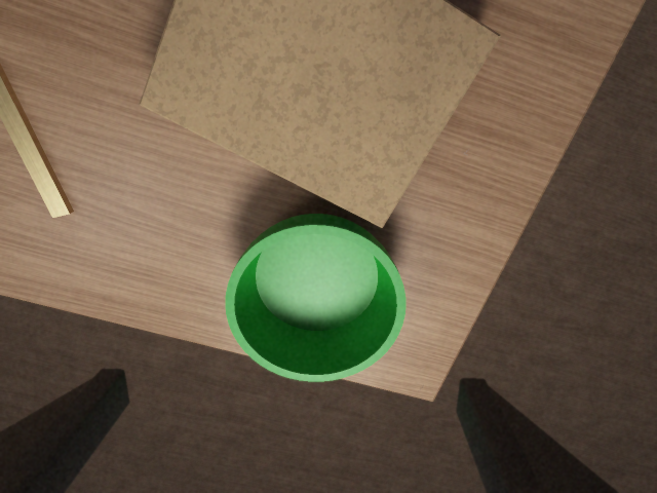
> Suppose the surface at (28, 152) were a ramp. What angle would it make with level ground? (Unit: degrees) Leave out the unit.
0
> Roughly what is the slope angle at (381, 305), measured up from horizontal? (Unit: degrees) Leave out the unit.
76
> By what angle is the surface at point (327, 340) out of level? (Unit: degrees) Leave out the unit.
74
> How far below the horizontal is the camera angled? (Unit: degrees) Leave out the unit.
67
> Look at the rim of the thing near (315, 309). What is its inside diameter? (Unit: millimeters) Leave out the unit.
70
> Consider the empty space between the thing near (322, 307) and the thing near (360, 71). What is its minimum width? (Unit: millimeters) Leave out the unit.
5
